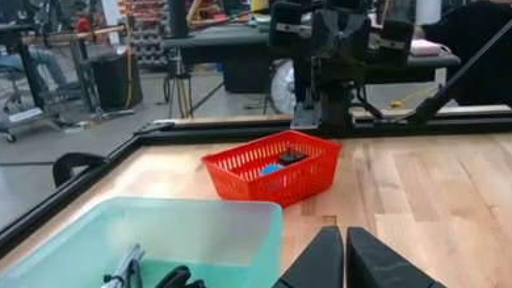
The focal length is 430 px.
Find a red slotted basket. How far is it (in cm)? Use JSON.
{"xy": [281, 187], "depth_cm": 49.8}
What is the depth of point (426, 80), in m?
1.056
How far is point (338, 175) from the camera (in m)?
0.584
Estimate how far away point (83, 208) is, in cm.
54.1
